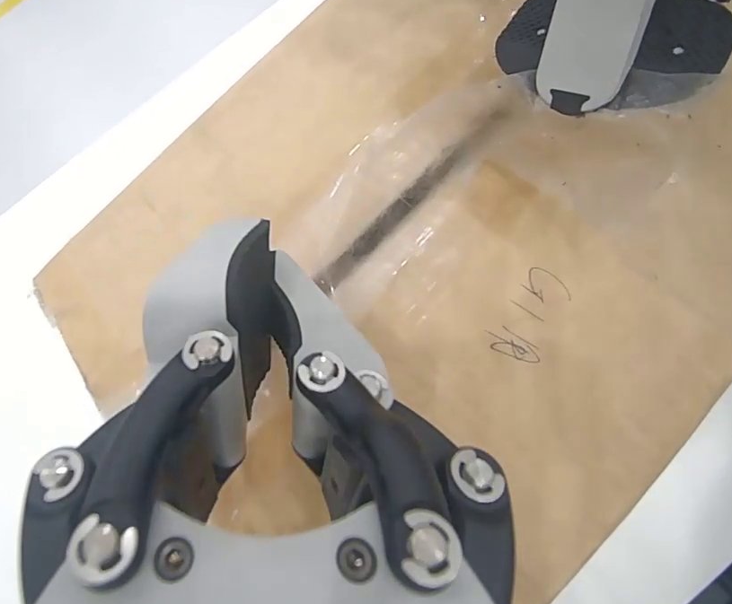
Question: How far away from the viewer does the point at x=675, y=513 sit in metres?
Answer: 0.306 meters.

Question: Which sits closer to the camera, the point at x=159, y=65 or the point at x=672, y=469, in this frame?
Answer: The point at x=672, y=469.

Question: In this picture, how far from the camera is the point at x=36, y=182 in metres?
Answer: 1.116 meters.

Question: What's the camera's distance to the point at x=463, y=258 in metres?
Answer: 0.175 meters.

